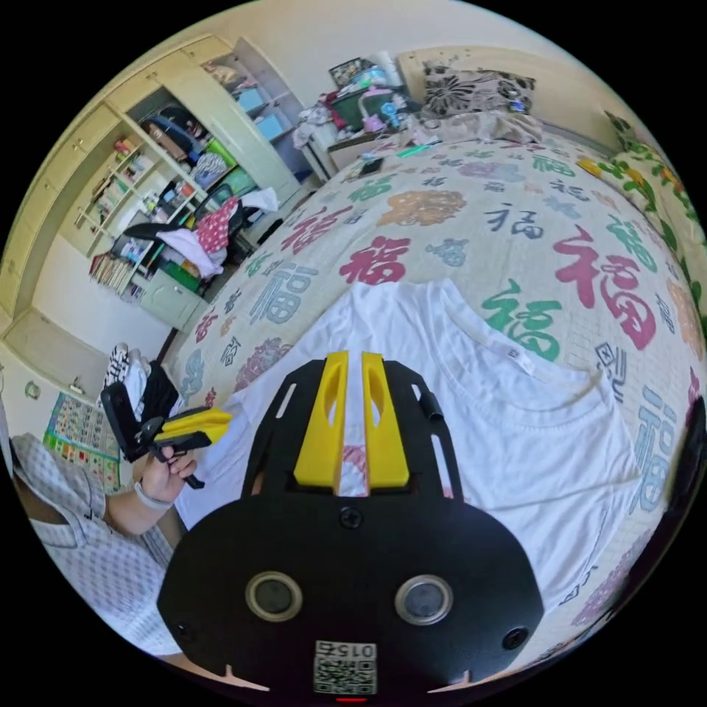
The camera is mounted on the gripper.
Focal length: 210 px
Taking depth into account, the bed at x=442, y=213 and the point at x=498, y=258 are 16.1 cm apart.
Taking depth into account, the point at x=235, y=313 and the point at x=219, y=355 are 11.5 cm apart.
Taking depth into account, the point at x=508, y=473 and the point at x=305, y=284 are 41.6 cm apart.
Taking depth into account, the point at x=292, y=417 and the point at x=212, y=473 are 37.6 cm apart.
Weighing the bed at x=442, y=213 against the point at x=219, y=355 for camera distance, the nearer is the bed at x=442, y=213.
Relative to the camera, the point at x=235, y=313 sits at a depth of 46.5 cm.
